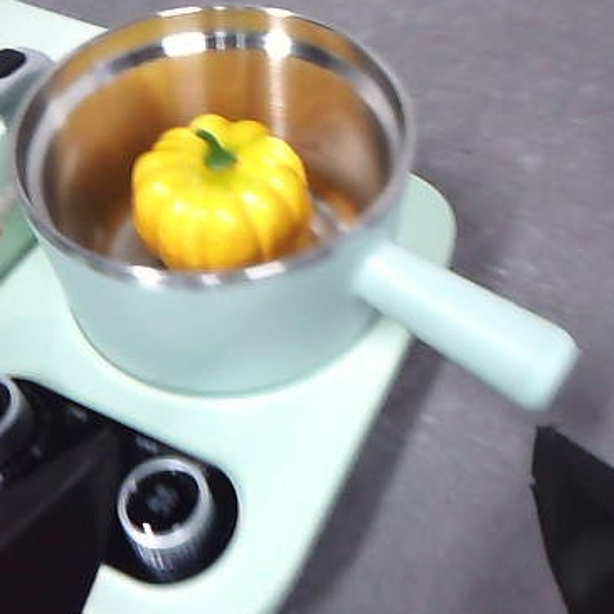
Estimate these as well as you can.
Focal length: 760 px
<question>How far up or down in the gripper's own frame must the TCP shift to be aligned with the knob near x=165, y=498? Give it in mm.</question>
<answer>down 103 millimeters</answer>
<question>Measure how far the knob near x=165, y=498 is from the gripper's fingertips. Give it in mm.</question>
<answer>170 millimeters</answer>
